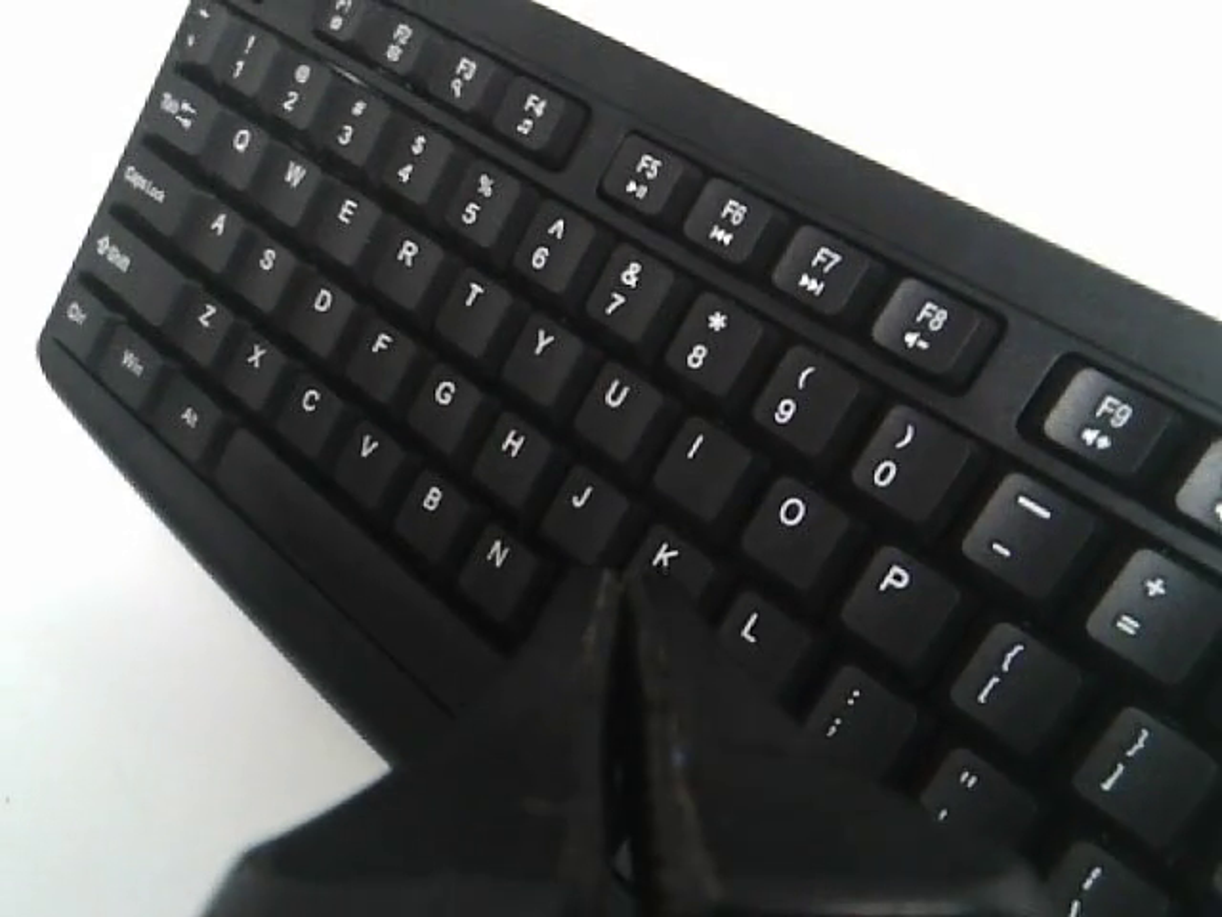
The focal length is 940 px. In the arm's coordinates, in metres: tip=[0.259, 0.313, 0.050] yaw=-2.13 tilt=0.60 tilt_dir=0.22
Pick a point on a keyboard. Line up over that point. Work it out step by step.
Keyboard: at (451, 306)
Where the gripper would land: (722, 636)
Error right in the picture ≈ -0.057 m
Error up in the picture ≈ 0.060 m
Picture right, in the arm's axes = (cos(yaw), sin(yaw)) = (cos(-2.13), sin(-2.13)) = (-0.531, -0.848)
Picture up, in the arm's axes = (-sin(yaw), cos(yaw)) = (0.848, -0.531)
Move = error right · picture right + error up · picture up = -0.057 · (-0.531, -0.848) + 0.060 · (0.848, -0.531) = (0.081, 0.016) m
Goal = tip + move = (0.259, 0.313) + (0.081, 0.016) = (0.340, 0.329) m
Distance to move = √(0.081² + 0.016²) = 0.083 m
Lined up before the move (within 0.02 m)? 0.083 ≥ 0.02, so no
